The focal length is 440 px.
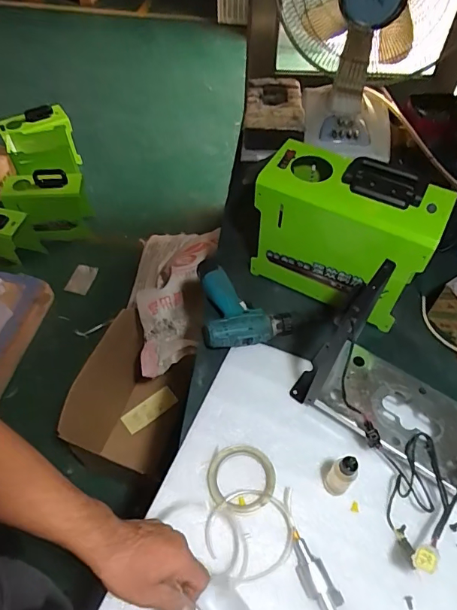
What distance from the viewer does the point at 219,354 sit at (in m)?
0.802

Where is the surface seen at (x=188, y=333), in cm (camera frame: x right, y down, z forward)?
(-12.1, 8.7, 132.2)

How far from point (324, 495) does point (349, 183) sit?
499 mm

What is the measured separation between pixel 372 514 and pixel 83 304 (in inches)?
53.99

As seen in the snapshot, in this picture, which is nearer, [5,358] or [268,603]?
[268,603]

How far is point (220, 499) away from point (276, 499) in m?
0.082

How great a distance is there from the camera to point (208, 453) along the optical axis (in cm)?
69.4

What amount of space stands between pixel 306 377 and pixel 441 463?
0.246m

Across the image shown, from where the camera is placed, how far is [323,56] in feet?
6.047

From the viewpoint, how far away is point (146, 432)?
1.447m

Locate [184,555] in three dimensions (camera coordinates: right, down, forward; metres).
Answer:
(-0.047, 0.271, 0.466)

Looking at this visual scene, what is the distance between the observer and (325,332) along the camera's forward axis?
81.6 cm

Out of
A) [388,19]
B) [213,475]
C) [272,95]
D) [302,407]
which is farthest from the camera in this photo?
[272,95]

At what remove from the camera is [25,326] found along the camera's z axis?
5.163ft

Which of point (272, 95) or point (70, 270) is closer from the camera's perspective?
point (272, 95)

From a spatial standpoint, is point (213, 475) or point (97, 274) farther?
point (97, 274)

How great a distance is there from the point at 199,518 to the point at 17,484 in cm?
32.3

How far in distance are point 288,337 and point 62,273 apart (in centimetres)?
124.6

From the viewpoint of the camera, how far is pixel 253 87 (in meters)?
1.250

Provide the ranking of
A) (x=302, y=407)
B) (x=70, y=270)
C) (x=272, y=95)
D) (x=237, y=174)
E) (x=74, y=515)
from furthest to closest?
(x=70, y=270)
(x=272, y=95)
(x=237, y=174)
(x=302, y=407)
(x=74, y=515)

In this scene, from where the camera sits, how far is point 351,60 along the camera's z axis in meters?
1.020

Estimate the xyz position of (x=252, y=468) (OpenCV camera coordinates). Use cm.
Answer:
(3.8, 25.2, 66.4)

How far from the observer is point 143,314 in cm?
121.5
